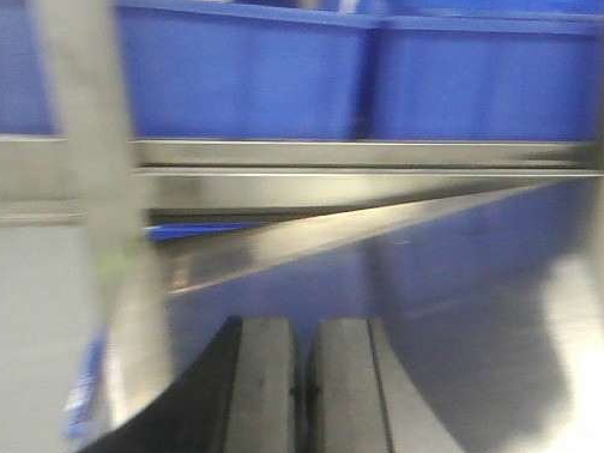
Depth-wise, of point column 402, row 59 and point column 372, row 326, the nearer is point column 372, row 326.
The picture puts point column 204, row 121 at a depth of 0.68 meters.
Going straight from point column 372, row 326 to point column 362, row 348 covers 0.01 meters.
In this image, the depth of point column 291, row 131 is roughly 0.71 meters.
